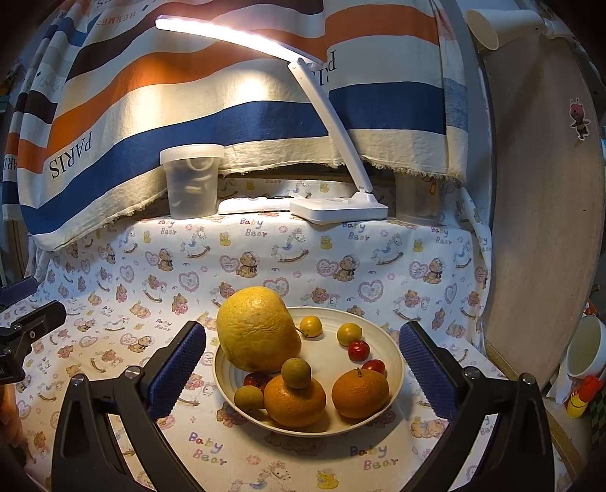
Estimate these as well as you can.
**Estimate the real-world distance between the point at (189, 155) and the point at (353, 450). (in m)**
0.376

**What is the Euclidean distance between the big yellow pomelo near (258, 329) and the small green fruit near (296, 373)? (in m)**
0.051

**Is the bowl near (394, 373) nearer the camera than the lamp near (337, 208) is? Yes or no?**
yes

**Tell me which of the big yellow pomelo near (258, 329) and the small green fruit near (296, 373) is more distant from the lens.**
big yellow pomelo

